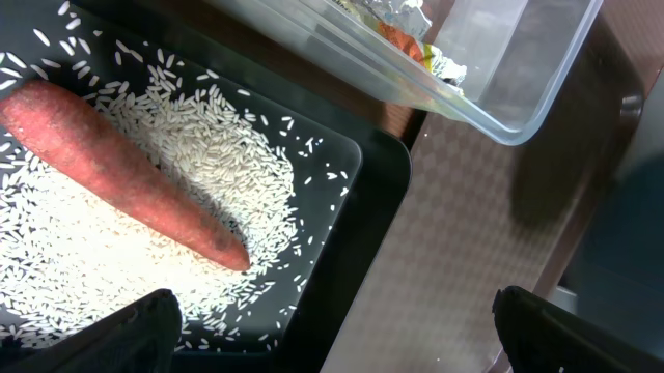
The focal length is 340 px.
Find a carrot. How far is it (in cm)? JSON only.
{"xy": [70, 136], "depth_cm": 12.9}
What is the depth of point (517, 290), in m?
0.09
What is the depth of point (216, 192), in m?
0.19
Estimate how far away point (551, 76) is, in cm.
15.4
